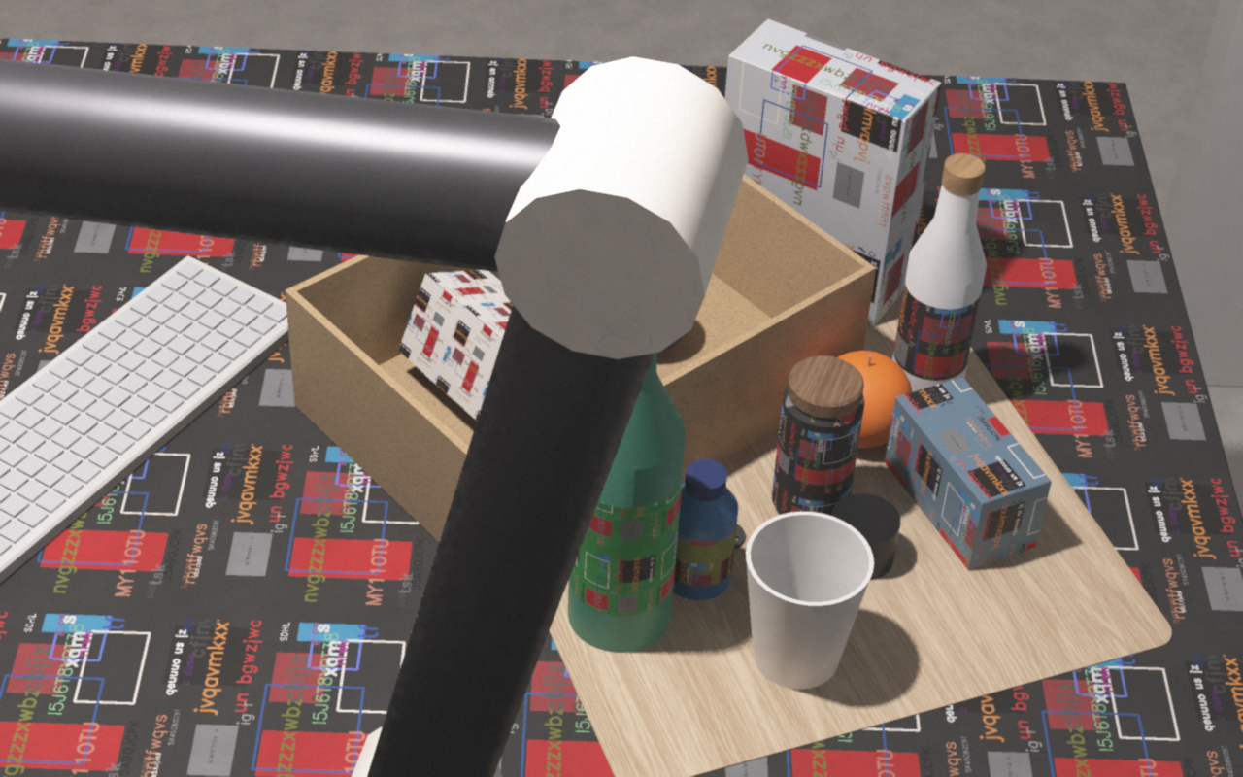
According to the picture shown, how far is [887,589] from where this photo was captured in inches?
64.95

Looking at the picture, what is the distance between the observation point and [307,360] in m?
1.714

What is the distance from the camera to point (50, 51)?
6.959ft

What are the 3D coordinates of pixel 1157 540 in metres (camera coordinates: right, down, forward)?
(0.412, 0.117, 1.699)

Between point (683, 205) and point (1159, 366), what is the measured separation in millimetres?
1016

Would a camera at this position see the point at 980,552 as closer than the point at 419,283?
Yes

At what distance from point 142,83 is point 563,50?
9.054ft

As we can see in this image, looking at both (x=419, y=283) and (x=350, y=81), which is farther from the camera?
(x=350, y=81)

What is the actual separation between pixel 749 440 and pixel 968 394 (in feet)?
0.582

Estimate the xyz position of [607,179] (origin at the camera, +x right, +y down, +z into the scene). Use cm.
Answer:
(-0.6, -8.7, 91.8)

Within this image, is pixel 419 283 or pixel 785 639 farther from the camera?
pixel 419 283

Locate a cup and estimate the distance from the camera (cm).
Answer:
[808, 574], 158.9 cm

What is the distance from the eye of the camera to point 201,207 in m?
0.992

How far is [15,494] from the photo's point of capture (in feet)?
5.475

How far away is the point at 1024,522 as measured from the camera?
1657mm

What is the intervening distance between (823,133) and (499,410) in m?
0.795

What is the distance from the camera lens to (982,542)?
1650 mm

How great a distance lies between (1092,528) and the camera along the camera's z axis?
1.704m
